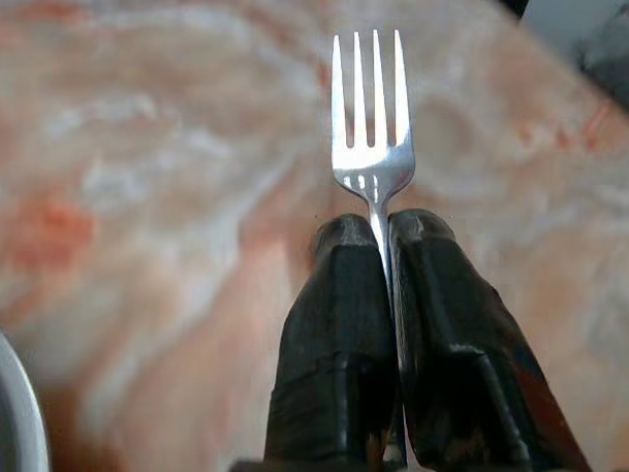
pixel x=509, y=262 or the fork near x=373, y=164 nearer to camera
The fork near x=373, y=164
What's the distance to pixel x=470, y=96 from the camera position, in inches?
12.2 inches
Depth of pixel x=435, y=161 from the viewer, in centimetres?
25.3 centimetres
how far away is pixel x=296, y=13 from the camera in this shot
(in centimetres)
39.9 centimetres
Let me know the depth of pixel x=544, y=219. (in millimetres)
225 millimetres
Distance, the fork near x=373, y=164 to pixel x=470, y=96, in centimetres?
23.5 centimetres
